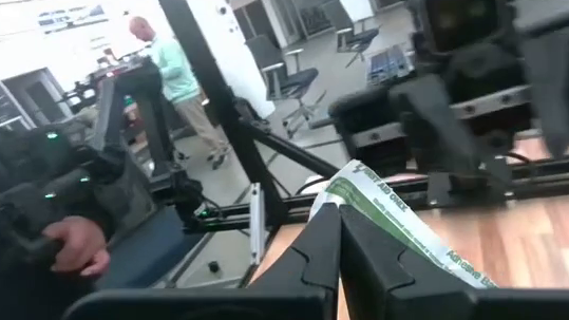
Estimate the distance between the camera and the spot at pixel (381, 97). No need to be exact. 22 centimeters.
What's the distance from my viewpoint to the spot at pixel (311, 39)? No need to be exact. 446 centimeters.
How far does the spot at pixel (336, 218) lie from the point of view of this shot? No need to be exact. 9 centimeters.
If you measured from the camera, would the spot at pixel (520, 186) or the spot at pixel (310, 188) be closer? The spot at pixel (520, 186).
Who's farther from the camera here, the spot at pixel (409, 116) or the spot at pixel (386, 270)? The spot at pixel (409, 116).
